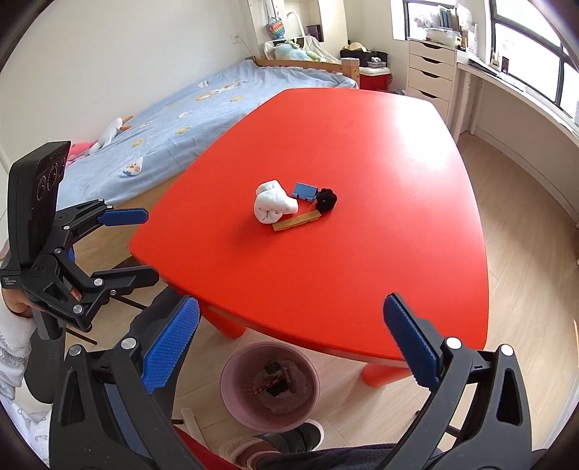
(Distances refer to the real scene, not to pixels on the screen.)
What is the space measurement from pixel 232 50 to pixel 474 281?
6.624 feet

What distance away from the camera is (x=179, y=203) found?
0.341 metres

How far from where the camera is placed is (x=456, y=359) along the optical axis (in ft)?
0.173

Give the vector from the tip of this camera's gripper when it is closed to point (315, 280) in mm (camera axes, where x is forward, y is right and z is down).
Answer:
(94, 26, 10)

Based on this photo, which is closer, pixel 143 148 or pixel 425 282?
pixel 425 282

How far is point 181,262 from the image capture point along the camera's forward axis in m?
0.264

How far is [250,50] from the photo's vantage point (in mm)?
1330

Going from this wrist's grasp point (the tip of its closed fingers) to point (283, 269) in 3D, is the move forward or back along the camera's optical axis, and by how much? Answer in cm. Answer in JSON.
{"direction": "forward", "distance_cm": 10.7}

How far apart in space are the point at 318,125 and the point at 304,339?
416 mm

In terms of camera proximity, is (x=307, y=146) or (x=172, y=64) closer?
(x=307, y=146)

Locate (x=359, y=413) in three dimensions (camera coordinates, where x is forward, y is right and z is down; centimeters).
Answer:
(44.7, 19.5, 49.4)

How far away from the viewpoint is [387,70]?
1494 millimetres

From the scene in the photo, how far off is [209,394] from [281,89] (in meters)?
1.227

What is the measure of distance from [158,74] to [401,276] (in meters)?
1.894

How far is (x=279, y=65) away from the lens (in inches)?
45.89

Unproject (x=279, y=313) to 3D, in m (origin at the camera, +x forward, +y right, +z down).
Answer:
(0.206, -0.008, 0.076)

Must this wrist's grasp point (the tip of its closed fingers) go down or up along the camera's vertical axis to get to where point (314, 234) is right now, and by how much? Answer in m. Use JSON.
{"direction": "up", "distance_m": 0.036}

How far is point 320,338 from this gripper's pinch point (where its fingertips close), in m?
0.085

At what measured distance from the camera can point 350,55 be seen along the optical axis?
1.513 m

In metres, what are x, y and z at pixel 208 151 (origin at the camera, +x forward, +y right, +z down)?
(0.441, -0.174, -0.181)

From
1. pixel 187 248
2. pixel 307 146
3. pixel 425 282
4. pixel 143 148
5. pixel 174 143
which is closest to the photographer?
pixel 425 282

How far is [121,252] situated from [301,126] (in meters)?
0.812

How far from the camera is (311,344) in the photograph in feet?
0.625

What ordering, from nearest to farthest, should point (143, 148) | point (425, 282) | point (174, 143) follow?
point (425, 282) → point (174, 143) → point (143, 148)

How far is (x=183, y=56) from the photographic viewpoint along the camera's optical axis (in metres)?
1.142

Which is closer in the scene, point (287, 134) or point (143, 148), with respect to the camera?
point (287, 134)

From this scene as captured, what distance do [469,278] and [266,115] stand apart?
554 mm
